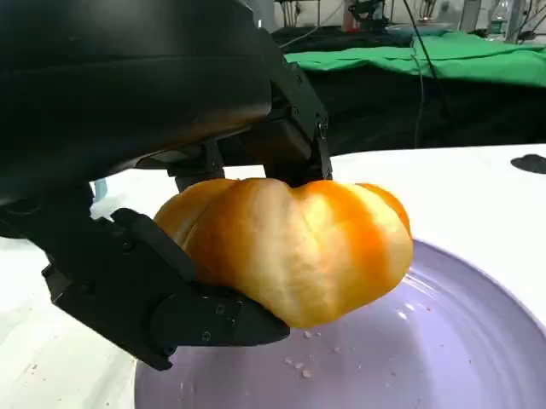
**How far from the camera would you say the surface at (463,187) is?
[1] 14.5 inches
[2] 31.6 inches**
[1] 14.5 inches

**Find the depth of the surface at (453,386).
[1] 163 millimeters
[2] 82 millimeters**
[1] 163 millimeters

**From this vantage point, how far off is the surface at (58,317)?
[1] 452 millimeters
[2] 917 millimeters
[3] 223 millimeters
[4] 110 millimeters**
[3] 223 millimeters

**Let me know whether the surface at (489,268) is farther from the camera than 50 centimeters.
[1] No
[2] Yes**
[1] No

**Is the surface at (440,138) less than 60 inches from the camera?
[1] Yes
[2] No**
[1] Yes

